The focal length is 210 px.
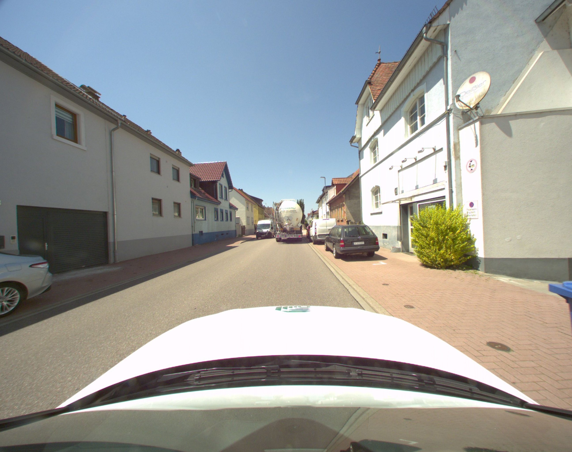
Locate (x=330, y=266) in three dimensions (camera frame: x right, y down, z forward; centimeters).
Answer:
(149, 152, 788)

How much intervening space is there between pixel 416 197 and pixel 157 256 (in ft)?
44.3

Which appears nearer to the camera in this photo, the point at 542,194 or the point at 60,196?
the point at 542,194

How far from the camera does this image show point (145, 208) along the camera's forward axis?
40.9 feet

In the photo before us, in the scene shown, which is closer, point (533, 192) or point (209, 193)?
point (533, 192)

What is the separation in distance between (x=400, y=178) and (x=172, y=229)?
14.8 meters

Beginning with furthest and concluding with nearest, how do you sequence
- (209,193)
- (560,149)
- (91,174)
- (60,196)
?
(209,193) > (91,174) > (60,196) > (560,149)

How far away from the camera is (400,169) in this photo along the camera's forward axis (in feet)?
32.6

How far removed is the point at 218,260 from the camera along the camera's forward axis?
10064 mm

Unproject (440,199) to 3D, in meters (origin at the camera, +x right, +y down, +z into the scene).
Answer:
(5.20, -0.87, 7.38)

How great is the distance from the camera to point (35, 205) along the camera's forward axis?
7141 millimetres

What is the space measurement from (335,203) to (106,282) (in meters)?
23.8

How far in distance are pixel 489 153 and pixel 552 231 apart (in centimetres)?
262

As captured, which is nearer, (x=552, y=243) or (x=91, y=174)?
(x=552, y=243)

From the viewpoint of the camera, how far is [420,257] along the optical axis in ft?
22.7

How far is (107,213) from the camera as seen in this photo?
10.0 meters

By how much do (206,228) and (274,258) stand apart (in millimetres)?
13501

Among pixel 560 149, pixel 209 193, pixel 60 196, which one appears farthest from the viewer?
pixel 209 193

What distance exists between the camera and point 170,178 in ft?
50.3

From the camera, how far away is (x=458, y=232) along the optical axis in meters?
6.51

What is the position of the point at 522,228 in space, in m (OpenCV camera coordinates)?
(6.34, 0.10, 5.83)

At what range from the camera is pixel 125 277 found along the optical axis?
7.23m

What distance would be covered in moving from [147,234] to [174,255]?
196 centimetres
